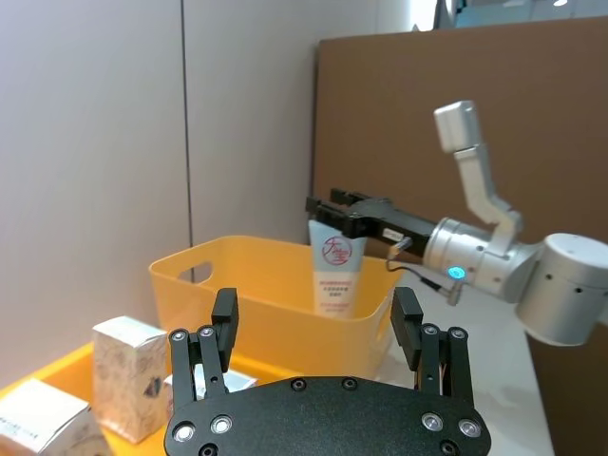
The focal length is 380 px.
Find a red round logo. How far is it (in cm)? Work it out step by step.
Pixel: (336, 251)
Edge pixels: (322, 250), (351, 250)
Span in pixels = 351 - 322 = 29 px
True span ≈ 3.8 cm
Distance from the camera = focal length · true span / span in pixels = 380 · 3.8 / 29 = 49.8 cm
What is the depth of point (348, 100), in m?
0.869
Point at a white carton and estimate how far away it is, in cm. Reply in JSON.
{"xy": [47, 422], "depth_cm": 23.6}
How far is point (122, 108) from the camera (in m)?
0.448
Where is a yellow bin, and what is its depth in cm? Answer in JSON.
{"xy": [281, 332], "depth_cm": 39.0}
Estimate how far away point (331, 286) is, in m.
0.492
